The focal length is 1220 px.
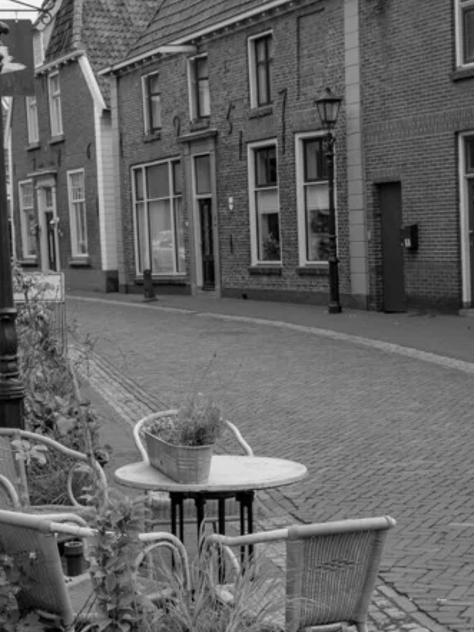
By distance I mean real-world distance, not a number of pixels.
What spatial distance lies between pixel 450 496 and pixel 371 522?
4.04m

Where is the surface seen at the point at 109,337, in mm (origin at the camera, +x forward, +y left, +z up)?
(19278, 2026, -341)

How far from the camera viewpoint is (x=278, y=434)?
10542mm

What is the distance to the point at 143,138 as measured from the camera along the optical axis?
98.4 feet

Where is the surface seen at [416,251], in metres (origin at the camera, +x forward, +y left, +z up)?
(20.90, -3.06, 1.10)

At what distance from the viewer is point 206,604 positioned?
12.8 feet

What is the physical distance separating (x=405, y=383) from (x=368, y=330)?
17.7 feet

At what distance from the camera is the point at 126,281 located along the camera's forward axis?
103 feet

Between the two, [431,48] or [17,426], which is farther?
[431,48]

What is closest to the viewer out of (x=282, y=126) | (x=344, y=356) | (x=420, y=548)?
(x=420, y=548)

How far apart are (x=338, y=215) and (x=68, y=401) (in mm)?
15235

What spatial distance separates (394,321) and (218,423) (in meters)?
14.9

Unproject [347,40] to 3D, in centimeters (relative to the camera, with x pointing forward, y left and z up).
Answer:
(2221, -199, 497)

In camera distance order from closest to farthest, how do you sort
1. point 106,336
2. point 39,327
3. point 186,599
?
point 186,599, point 39,327, point 106,336

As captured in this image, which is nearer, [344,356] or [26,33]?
[26,33]

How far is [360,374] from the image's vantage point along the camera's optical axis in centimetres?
1419

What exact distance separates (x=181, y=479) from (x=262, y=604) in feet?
3.38

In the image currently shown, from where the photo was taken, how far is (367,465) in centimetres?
917

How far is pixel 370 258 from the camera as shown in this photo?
22.0 m

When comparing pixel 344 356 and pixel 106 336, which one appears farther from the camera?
pixel 106 336

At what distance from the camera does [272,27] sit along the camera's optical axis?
24486 mm

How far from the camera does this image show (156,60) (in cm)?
2908

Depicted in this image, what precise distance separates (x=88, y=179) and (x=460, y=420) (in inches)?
905
